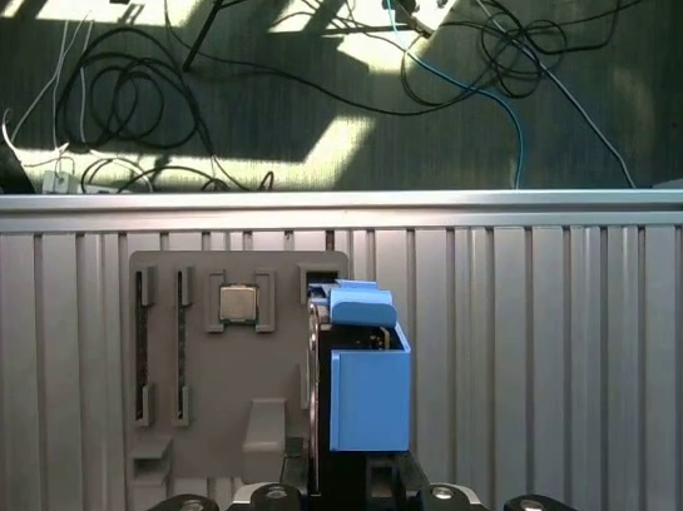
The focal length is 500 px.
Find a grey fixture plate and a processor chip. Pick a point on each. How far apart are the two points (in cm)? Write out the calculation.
Grey fixture plate: at (189, 449), depth ≈ 47.0 cm
Processor chip: at (238, 302), depth ≈ 45.9 cm
Offset across the image ≈ 14.9 cm
Depth offset = 47.0 - 45.9 = 1.1 cm
Straight-line distance = √(offset across the image² + depth offset²) = √(14.9² + 1.1²) = 14.9 cm
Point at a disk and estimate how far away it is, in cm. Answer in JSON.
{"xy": [352, 391], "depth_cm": 11.6}
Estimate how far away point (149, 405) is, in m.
0.451
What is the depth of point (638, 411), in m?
0.504
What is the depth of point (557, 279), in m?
0.498
